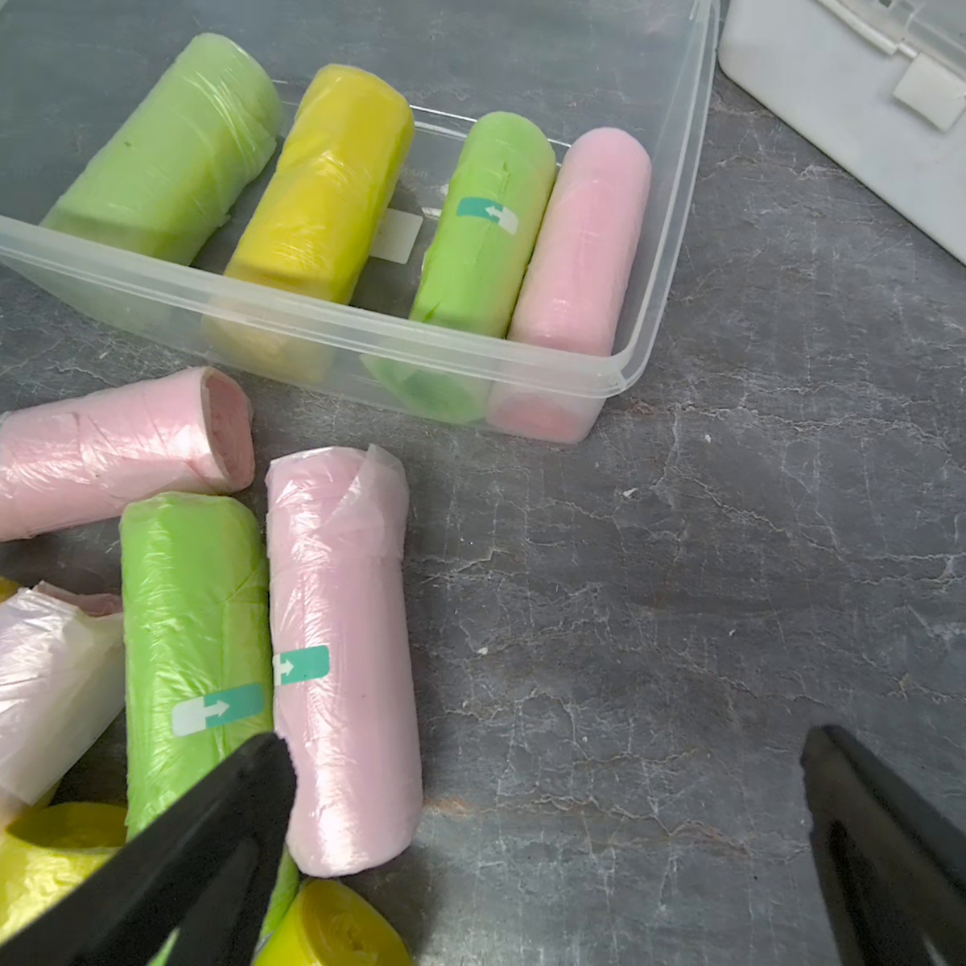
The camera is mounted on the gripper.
Gripper-to-storage box near (578, 82) alignment offset, please. [m] Answer in a sentence. To center the storage box near (578, 82) on the tool axis, the gripper moves 0.019 m right and 0.138 m up.
Looking at the image, how far left or right of the fingertips is the brighter green roll near (191, 548)? [m] Answer in a sentence. The off-center distance of the brighter green roll near (191, 548) from the gripper centerline is 0.133 m left.
Measured only along the gripper's pointing direction, how far away from the fingertips is the storage box near (578, 82)? [m] Answer in a sentence. For the fingertips to be even with the storage box near (578, 82), the arm must advance 0.341 m.
teleop check: sideways distance from claw to the pink roll near (47, 468)? [m] Answer in a sentence. The arm's lateral step to align the jaws with the pink roll near (47, 468) is 0.196 m left.
